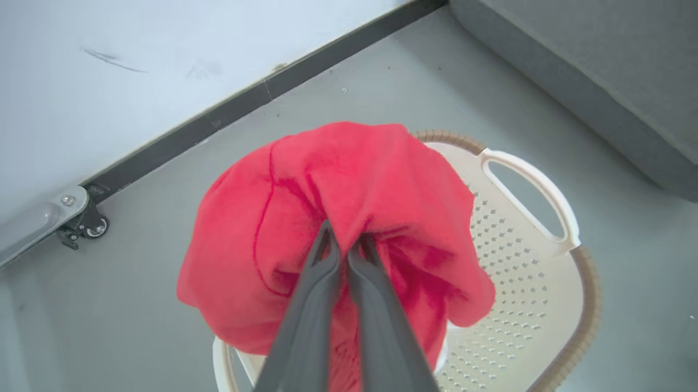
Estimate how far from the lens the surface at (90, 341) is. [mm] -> 349 mm
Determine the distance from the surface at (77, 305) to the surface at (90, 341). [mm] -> 61 mm
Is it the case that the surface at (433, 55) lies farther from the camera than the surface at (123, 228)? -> yes
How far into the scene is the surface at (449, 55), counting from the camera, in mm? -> 529 mm
